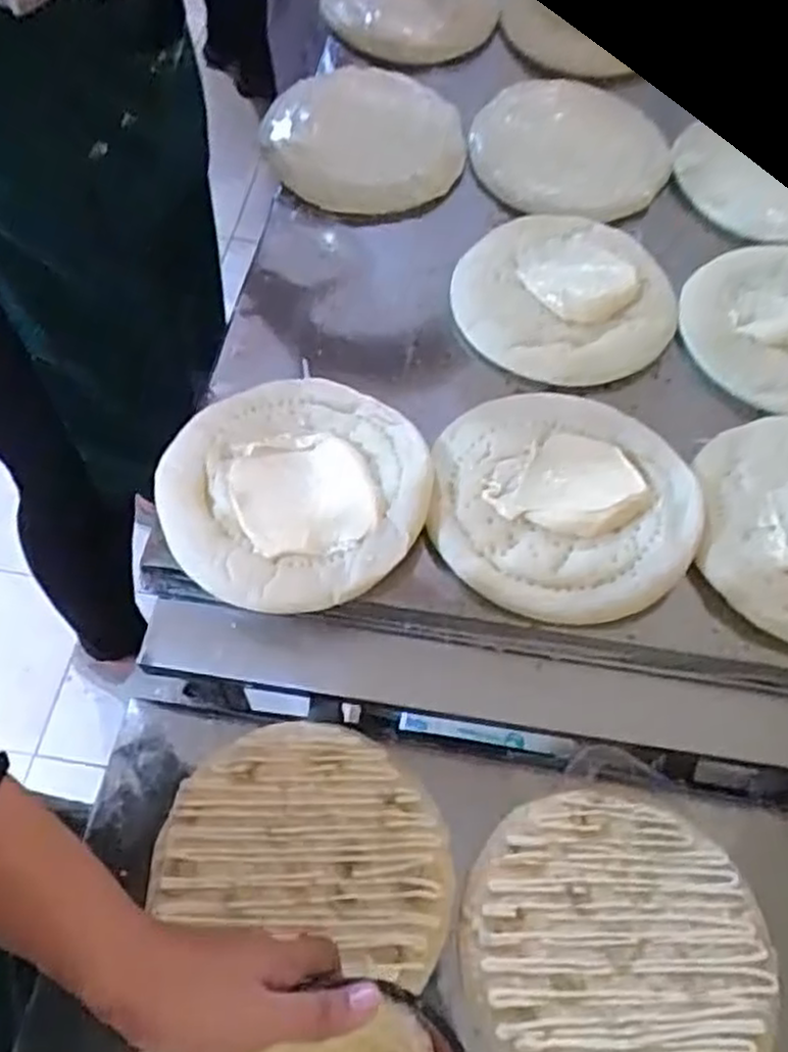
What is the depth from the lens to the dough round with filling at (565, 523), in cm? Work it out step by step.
Edge pixels: (426, 520), (704, 520)
Real size across the line of sight: about 21.0 cm
Apparent size = 704 - 426 = 278 px
Focal length: about 780 px
Depth = focal length * real size / apparent size = 780 * 21.0 / 278 = 58.9 cm
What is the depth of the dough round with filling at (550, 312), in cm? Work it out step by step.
Edge pixels: (449, 302), (677, 302)
Real size across the line of sight: about 20.7 cm
Apparent size = 677 - 449 = 228 px
Depth = focal length * real size / apparent size = 780 * 20.7 / 228 = 70.8 cm
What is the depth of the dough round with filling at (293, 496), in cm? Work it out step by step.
Edge pixels: (155, 492), (432, 492)
Real size across the line of sight: about 20.8 cm
Apparent size = 432 - 155 = 277 px
Depth = focal length * real size / apparent size = 780 * 20.8 / 277 = 58.6 cm
